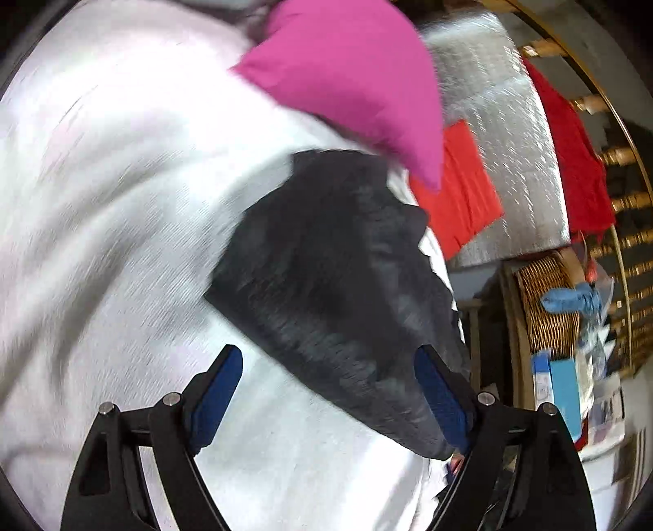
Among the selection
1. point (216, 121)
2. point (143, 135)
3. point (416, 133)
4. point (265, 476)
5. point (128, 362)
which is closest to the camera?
point (128, 362)

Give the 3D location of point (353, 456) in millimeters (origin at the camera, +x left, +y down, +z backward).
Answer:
(-27, 179, -211)

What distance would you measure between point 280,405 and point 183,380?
7.5 cm

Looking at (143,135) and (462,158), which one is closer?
(143,135)

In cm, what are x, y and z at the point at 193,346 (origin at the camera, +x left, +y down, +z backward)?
(7.7, 3.8, -12.6)

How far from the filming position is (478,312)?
1.13 m

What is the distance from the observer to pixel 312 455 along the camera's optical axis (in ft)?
0.57

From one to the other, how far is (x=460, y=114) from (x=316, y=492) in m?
1.04

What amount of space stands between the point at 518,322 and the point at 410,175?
2.130 ft

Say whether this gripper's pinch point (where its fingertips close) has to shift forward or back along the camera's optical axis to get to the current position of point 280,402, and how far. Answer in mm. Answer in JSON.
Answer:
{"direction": "forward", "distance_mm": 34}

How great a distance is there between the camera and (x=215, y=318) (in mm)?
142

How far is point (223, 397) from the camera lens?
0.273 ft

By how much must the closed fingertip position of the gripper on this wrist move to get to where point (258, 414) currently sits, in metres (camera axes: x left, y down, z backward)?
(0.046, 0.055, -0.017)

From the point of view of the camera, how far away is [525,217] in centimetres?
77.0

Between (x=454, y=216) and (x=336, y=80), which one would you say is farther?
(x=454, y=216)

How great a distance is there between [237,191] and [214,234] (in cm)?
4.4

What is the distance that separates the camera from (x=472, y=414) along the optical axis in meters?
0.06

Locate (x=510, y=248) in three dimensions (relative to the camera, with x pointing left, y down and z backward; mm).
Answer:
(-802, -142, -877)

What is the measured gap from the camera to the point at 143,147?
11.4cm

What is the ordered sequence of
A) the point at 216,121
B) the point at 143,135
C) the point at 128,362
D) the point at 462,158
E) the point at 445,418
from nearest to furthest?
the point at 445,418, the point at 128,362, the point at 143,135, the point at 216,121, the point at 462,158

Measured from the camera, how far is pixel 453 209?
2.400ft

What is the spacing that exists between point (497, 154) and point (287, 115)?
0.86 meters

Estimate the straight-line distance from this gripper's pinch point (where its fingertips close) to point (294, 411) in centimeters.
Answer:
8.1

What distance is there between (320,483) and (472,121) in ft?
3.41

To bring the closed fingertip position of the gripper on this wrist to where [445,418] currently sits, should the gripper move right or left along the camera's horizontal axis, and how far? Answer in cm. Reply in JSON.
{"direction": "right", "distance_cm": 4.3}

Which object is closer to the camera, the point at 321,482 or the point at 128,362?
the point at 128,362

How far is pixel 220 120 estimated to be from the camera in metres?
0.17
